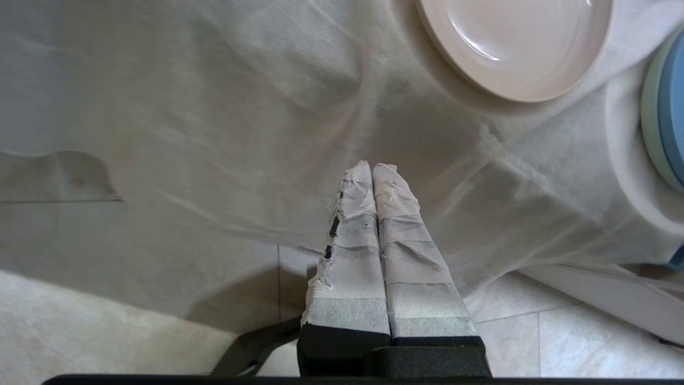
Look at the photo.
How long would a straight line from point [125, 277] to point [567, 356] be (centimeters)? Answer in JSON.
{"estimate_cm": 113.5}
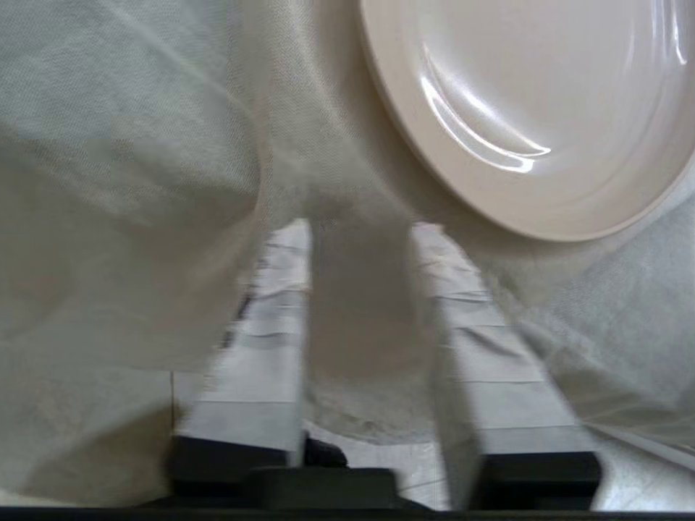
How long would a straight line from point [622, 365] to point [158, 244] be (centimeters)? Answer in JSON.
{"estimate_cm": 27.3}
